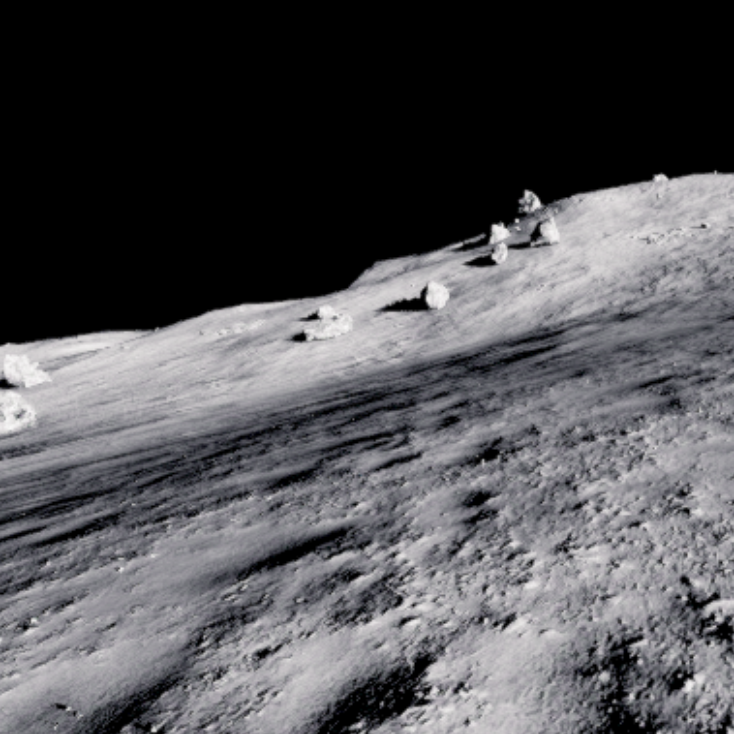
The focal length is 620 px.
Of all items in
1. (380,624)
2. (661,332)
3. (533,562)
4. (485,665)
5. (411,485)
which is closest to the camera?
(485,665)

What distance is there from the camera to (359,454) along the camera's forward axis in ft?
24.1

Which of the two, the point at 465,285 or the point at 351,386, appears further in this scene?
the point at 465,285

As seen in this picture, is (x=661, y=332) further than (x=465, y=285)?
No

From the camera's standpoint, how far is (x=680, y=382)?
7.46 m

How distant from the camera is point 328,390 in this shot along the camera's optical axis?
1015 inches

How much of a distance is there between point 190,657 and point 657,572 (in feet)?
7.88

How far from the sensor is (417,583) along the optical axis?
11.0 ft

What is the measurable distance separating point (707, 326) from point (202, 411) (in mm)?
23127

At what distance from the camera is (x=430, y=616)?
2.96 metres

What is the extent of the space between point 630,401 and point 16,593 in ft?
20.3

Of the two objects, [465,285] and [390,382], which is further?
[465,285]

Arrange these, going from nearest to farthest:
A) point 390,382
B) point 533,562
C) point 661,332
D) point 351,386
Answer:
point 533,562
point 661,332
point 390,382
point 351,386

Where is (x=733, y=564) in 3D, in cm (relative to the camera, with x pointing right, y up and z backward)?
(181, -97, -278)

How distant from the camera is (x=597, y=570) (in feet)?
9.94

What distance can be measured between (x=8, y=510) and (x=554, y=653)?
345 inches

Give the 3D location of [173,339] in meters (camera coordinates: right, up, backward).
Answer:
(-17.05, 1.96, -59.14)

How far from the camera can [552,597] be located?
9.41ft

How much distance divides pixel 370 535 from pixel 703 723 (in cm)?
265

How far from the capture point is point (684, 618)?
2441 mm

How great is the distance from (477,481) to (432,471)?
75cm

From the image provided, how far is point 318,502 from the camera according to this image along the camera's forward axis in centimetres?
545

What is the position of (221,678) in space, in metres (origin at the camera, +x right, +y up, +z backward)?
(-0.68, -1.46, -2.81)
